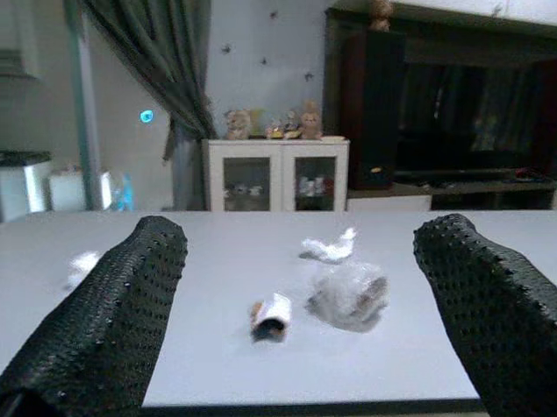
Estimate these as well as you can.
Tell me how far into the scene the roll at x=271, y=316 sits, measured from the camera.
37.6 cm
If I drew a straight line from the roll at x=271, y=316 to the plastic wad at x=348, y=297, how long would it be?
8.9 cm
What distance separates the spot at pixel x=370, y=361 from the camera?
32.7 cm
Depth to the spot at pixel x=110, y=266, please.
6.9 cm
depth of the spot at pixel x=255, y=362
32.6 cm
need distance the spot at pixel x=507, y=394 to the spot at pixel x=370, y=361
28.3 cm
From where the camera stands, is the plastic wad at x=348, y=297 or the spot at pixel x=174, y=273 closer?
the spot at pixel x=174, y=273
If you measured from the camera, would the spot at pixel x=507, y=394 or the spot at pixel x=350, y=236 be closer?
the spot at pixel x=507, y=394
